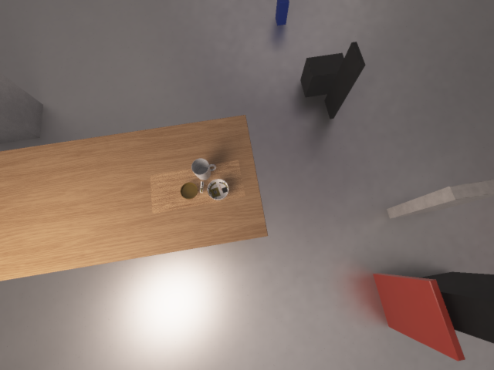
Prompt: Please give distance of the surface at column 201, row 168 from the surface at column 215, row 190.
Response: 14.1cm

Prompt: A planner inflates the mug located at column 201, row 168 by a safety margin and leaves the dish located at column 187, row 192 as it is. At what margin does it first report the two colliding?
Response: 3.6cm

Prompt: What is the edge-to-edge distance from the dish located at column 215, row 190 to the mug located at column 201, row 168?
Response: 3.4cm

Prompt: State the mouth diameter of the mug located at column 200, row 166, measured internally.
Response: 8.1cm

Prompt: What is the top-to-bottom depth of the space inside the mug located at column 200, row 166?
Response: 9.6cm

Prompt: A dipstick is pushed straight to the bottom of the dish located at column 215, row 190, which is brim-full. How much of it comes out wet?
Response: 4.1cm

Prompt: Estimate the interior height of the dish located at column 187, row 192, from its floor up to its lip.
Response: 1.5cm

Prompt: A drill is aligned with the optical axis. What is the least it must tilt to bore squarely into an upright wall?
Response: 73°

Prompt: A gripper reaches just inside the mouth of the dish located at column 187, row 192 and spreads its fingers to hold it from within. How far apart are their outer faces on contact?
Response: 8.1cm

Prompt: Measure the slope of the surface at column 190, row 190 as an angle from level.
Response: 0°

